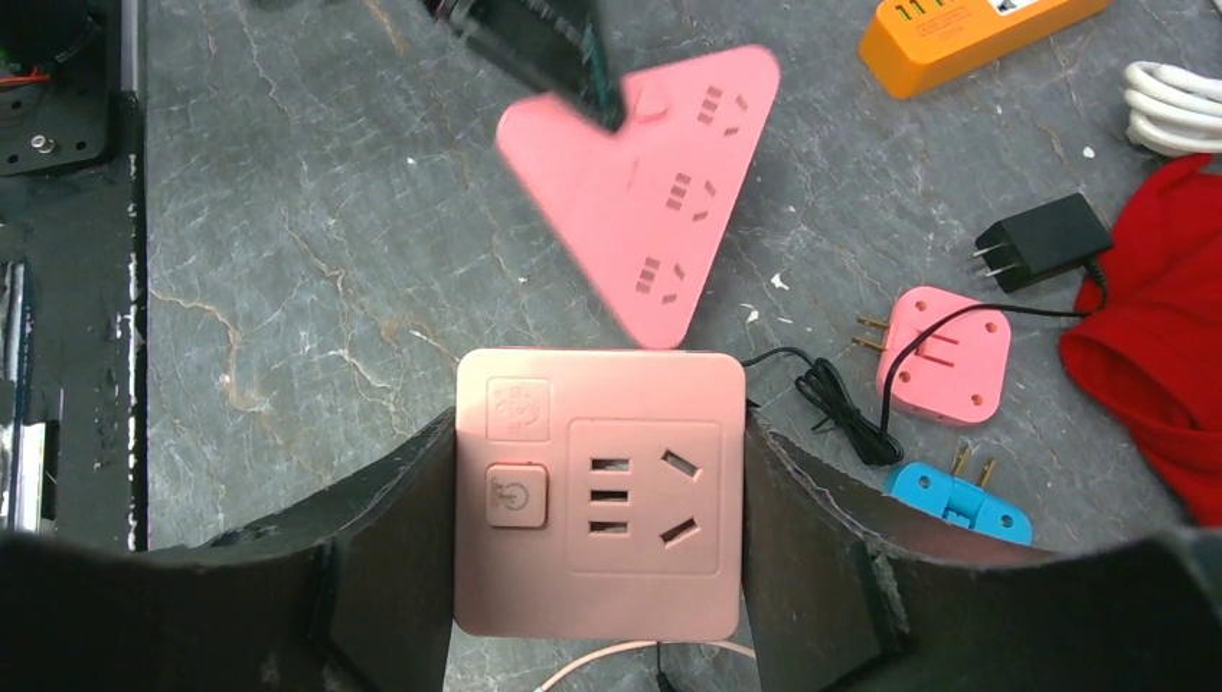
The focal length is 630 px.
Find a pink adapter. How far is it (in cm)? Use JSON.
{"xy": [600, 431], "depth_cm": 12.5}
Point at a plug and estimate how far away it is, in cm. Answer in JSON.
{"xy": [1049, 241], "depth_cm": 31.6}
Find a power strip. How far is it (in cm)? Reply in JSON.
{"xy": [931, 39], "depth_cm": 34.9}
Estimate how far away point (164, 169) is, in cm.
37.7
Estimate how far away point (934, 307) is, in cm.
31.8
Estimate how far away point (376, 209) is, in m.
0.36
